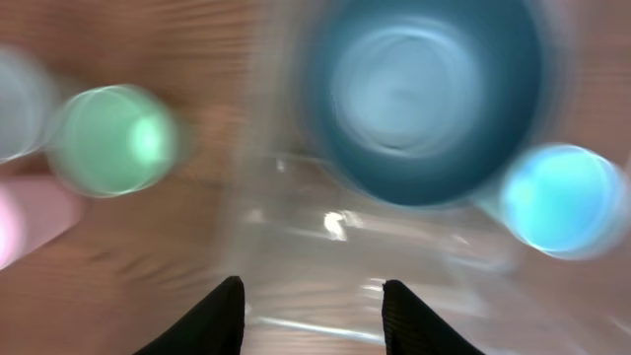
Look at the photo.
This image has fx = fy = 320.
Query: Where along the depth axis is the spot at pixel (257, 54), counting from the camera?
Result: 29.6 cm
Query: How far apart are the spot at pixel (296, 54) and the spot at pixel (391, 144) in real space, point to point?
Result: 12.1 cm
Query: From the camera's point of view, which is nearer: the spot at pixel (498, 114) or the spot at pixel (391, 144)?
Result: the spot at pixel (498, 114)
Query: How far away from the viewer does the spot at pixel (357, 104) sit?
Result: 29.4 cm
